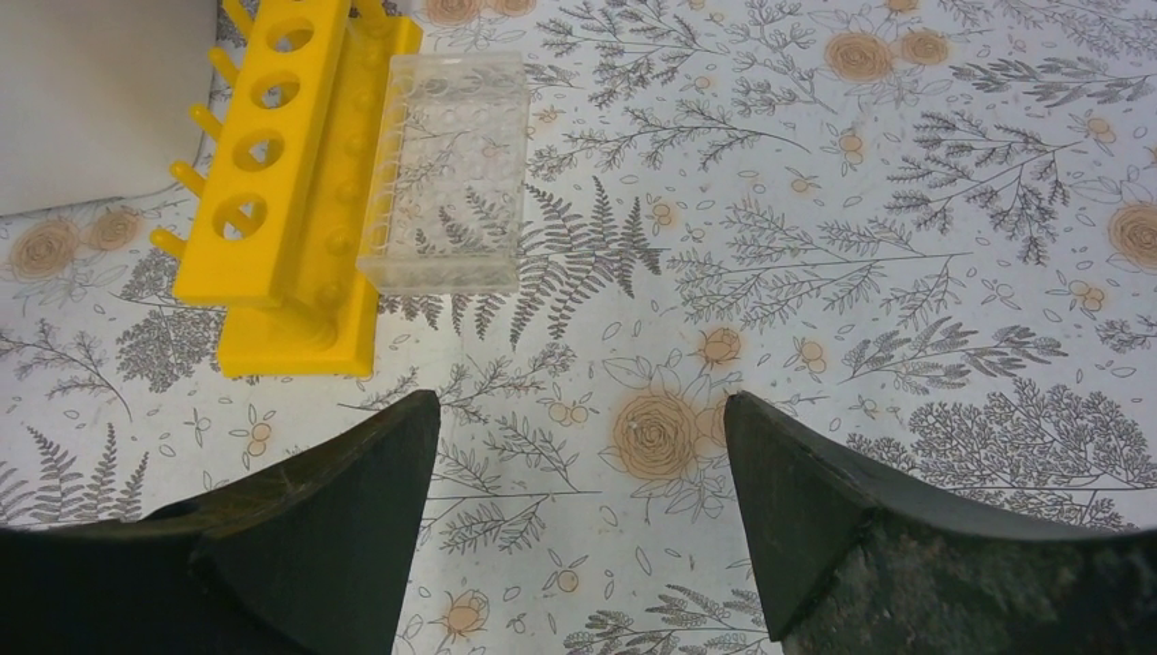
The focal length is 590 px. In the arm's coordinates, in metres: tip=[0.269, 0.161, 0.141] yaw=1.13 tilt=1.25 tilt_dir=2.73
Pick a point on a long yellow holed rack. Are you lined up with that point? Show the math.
Long yellow holed rack: at (266, 253)
Going straight down, the gripper lands at: (606, 481)
Offset right in the picture ~ -0.125 m
Offset up in the picture ~ 0.074 m
Picture right, in the arm's axes = (cos(yaw), sin(yaw)) = (cos(1.13), sin(1.13)) = (0.427, 0.904)
Picture up, in the arm's axes = (-sin(yaw), cos(yaw)) = (-0.904, 0.427)
Move = offset right * picture right + offset up * picture up = -0.125 * (0.427, 0.904) + 0.074 * (-0.904, 0.427) = (-0.120, -0.081) m
Target = tip + move = (0.269, 0.161) + (-0.120, -0.081) = (0.149, 0.080) m
Distance to move = sqrt((-0.120)**2 + (-0.081)**2) = 0.145 m
Lined up (within 0.02 m)? 0.145 >= 0.02, so no
